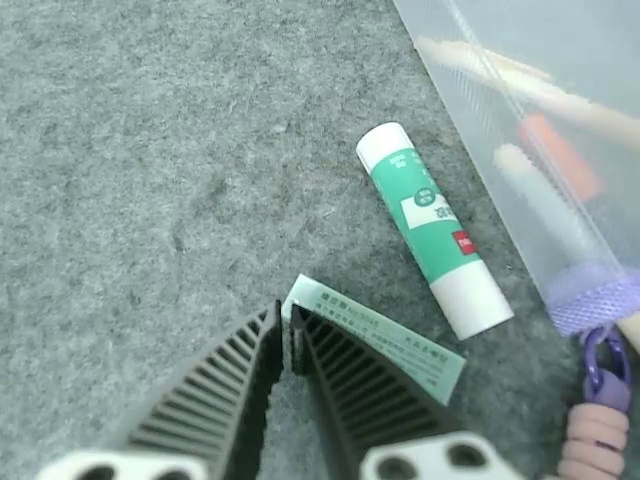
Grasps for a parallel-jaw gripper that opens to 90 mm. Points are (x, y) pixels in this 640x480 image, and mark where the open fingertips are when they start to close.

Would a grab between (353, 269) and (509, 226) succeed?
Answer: Yes

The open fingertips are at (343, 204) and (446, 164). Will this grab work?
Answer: Yes

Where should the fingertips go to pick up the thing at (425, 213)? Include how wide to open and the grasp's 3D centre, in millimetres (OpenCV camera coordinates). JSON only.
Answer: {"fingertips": [[371, 253], [472, 210]], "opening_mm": 41, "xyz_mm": [38, -3, 166]}

